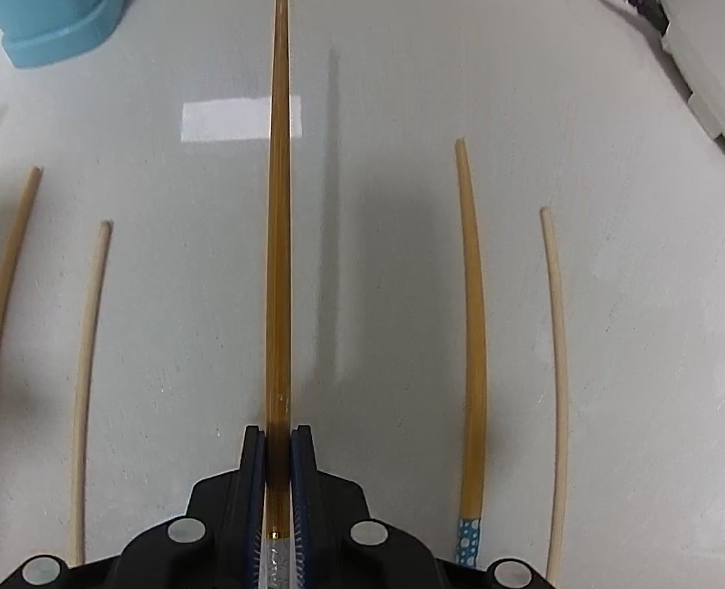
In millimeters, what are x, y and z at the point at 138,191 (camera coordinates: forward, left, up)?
(181, 95, 46)

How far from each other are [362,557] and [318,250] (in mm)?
127

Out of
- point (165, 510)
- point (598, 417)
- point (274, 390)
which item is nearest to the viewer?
point (274, 390)

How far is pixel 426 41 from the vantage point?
22.7 cm

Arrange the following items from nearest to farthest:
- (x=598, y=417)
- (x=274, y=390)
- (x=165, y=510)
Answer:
(x=274, y=390) → (x=165, y=510) → (x=598, y=417)

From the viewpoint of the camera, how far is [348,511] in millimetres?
87

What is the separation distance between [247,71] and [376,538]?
8.35 inches

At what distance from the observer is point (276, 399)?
0.395 ft

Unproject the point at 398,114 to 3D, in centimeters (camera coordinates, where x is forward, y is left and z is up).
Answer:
(20.7, -1.9, 8.4)

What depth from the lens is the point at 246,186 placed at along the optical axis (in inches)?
7.33

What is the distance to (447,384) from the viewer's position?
0.17 meters

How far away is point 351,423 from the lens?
16.1cm

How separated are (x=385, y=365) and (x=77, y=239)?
0.14 m

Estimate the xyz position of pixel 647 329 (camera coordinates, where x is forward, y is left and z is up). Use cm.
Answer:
(18.8, -13.5, -1.3)

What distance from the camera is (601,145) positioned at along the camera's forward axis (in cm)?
21.9

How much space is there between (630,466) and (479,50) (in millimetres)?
221

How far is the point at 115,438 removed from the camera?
0.486 ft

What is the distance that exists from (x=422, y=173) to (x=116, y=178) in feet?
0.44

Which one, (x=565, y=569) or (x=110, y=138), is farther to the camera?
(x=110, y=138)

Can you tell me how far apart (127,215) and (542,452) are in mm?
195

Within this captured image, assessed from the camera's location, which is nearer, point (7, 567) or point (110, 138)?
point (7, 567)

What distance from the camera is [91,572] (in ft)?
0.20

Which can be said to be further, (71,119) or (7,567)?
(71,119)
